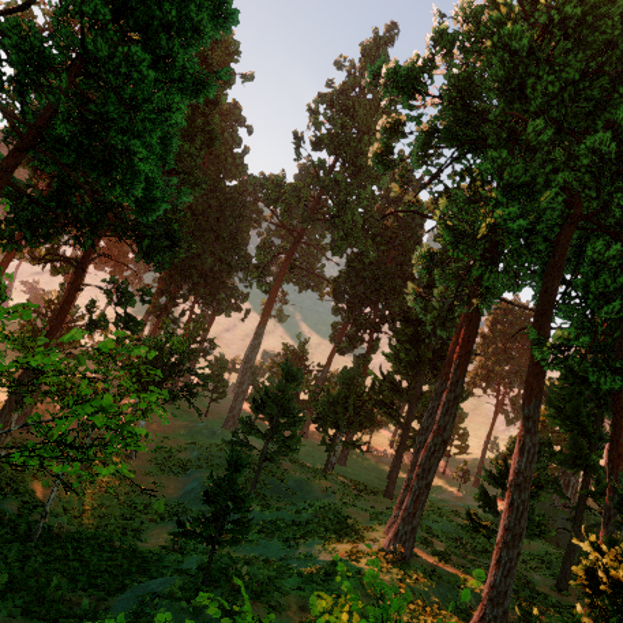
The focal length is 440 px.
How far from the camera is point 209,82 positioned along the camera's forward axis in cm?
1545

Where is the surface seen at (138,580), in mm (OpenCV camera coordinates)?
(-5295, 8247, 12741)

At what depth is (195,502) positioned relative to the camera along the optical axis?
80.8 ft

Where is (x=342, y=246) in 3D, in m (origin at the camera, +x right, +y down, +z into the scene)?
(2.95, -5.89, 41.22)

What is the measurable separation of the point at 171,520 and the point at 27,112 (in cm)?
1956

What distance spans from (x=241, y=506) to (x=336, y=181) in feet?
113

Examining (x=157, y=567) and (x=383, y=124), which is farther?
(x=383, y=124)

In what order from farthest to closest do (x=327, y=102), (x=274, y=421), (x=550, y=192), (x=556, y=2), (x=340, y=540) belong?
1. (x=327, y=102)
2. (x=274, y=421)
3. (x=340, y=540)
4. (x=556, y=2)
5. (x=550, y=192)

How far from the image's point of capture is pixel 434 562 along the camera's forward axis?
16.5 metres

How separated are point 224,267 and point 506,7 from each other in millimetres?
36457

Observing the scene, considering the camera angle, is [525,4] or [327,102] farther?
[327,102]

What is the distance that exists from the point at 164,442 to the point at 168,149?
25.2m

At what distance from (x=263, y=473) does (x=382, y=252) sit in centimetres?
2743

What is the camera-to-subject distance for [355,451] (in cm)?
5417

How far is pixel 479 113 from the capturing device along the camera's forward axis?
1855 centimetres

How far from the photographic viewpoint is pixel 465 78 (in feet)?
54.5

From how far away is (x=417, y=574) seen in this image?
14781mm

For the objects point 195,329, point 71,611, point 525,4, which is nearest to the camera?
point 71,611

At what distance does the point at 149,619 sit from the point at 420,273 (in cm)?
1445

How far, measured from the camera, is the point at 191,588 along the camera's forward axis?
10.7 metres

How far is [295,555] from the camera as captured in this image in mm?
17367

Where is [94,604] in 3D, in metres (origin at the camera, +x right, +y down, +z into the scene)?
(-5.39, 7.31, 10.32)
